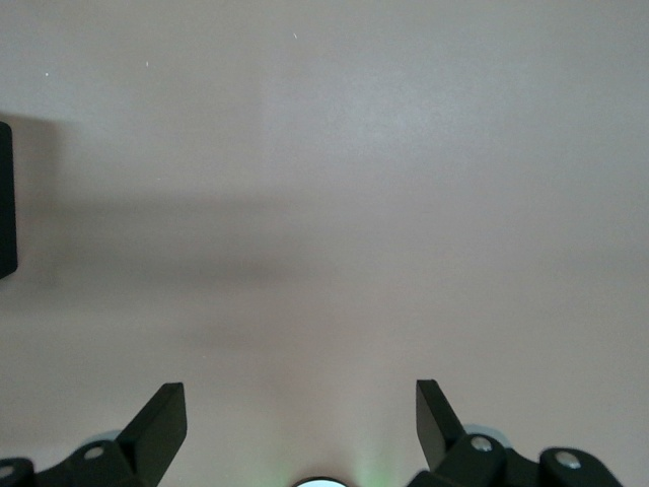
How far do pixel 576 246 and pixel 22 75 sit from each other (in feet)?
2.777

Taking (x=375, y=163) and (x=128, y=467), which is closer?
(x=128, y=467)

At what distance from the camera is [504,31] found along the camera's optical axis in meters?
0.535

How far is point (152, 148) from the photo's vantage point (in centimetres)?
56.5

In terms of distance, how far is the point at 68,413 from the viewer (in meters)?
0.668

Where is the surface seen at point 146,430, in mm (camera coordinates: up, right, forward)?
(-56, -54, 117)

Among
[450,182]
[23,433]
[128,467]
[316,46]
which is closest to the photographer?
[128,467]

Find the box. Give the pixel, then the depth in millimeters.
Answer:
(5,203), 559 millimeters

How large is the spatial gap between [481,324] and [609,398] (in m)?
0.279

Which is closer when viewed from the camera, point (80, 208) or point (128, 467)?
point (128, 467)

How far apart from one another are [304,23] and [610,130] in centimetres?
46.6

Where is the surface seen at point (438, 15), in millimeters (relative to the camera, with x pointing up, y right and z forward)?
(312, 151, 528)

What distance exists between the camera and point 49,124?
55.4 centimetres

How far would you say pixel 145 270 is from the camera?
1.998ft

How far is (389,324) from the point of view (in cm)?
63.6

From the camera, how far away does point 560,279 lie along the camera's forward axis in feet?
2.038

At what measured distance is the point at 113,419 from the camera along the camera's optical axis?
2.207ft

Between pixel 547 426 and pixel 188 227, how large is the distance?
69.9 cm
